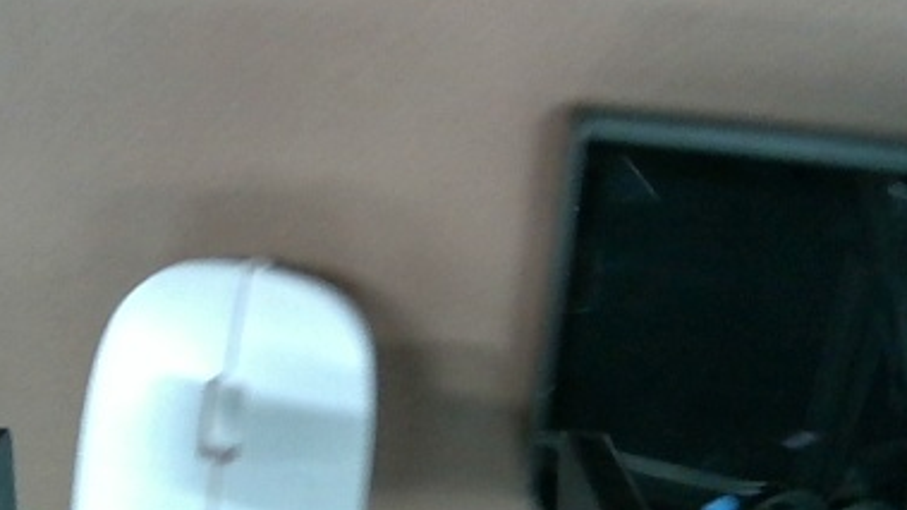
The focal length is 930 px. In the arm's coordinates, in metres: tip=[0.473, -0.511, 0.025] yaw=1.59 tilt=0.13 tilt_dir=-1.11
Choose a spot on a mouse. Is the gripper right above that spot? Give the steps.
Mouse: at (221, 477)
Spot straight below the gripper: (295, 457)
Gap right in the image ≈ -0.014 m
Gap up in the image ≈ -0.005 m
Image right, in the arm's axes = (cos(yaw), sin(yaw)) = (cos(1.59), sin(1.59)) = (-0.019, 1.000)
Image up, in the arm's axes = (-sin(yaw), cos(yaw)) = (-1.000, -0.019)
Move = gap right · image right + gap up · image up = -0.014 · (-0.019, 1.000) + (-0.005) · (-1.000, -0.019) = (0.005, -0.014) m
Goal = tip + move = (0.473, -0.511) + (0.005, -0.014) = (0.478, -0.525) m
Distance to move = √(0.005² + (-0.014)²) = 0.015 m
Lined up (within 0.02 m)? 0.015 < 0.02, so yes
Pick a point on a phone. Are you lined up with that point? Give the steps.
Phone: at (750, 329)
Spot straight below the gripper: (295, 457)
Gap right in the image ≈ 0.082 m
Gap up in the image ≈ 0.024 m
Image right, in the arm's axes = (cos(yaw), sin(yaw)) = (cos(1.59), sin(1.59)) = (-0.019, 1.000)
Image up, in the arm's axes = (-sin(yaw), cos(yaw)) = (-1.000, -0.019)
Move = gap right · image right + gap up · image up = 0.082 · (-0.019, 1.000) + 0.024 · (-1.000, -0.019) = (-0.026, 0.082) m
Goal = tip + move = (0.473, -0.511) + (-0.026, 0.082) = (0.447, -0.429) m
Distance to move = √((-0.026)² + 0.082²) = 0.086 m
Lined up (within 0.02 m)? 0.086 ≥ 0.02, so no
